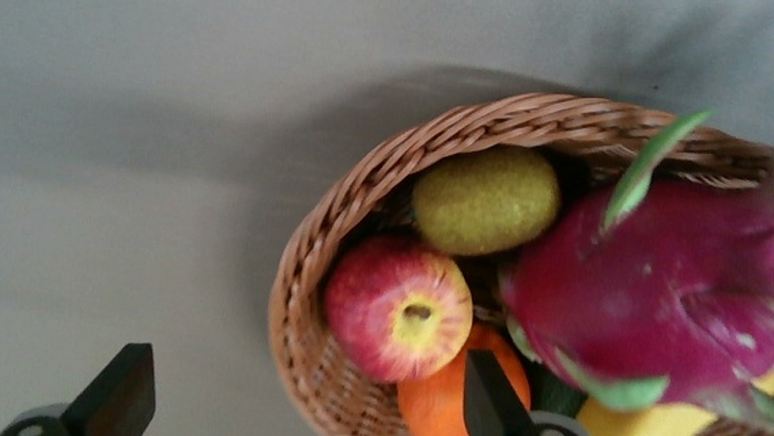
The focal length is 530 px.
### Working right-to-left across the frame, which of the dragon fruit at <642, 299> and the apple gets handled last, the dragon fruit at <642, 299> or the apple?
The apple

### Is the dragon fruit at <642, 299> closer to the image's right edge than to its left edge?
Yes

